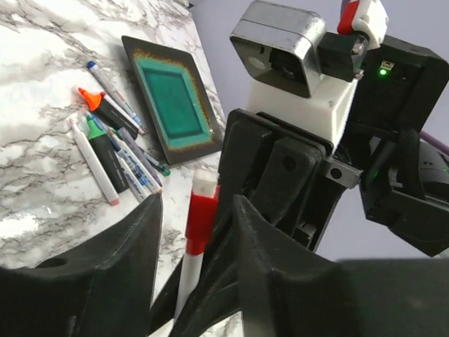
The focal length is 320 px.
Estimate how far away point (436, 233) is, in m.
0.217
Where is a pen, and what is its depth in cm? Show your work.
Pixel: (98, 172)
Edge pixels: (70, 121), (116, 204)
Apparent size = √((116 - 70)² + (204 - 121)²) = 95 px
True size ≈ 11.0 cm
Distance = focal length × true size / apparent size = 320 × 11.0 / 95 = 37.1 cm
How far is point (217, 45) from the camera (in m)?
0.833
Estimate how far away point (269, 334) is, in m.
0.062
